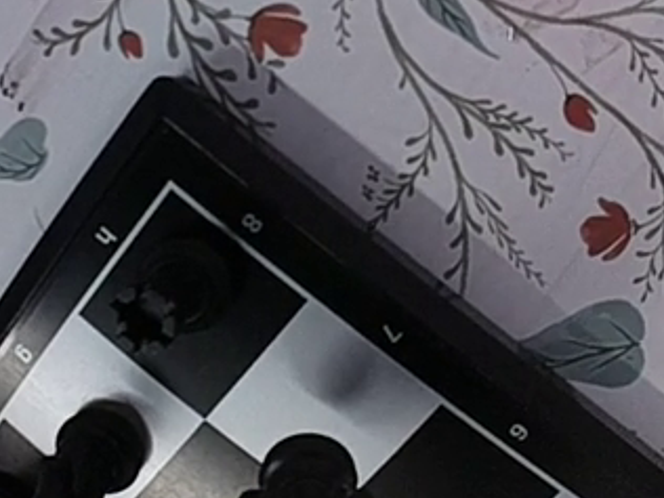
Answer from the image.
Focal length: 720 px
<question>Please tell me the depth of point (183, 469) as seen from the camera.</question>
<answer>~137 mm</answer>
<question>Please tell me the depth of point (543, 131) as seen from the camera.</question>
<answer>~135 mm</answer>
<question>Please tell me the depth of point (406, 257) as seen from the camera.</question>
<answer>~142 mm</answer>
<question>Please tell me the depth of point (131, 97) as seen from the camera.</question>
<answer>~140 mm</answer>
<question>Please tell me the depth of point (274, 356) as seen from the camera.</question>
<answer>~131 mm</answer>
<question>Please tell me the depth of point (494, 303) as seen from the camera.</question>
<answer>~142 mm</answer>
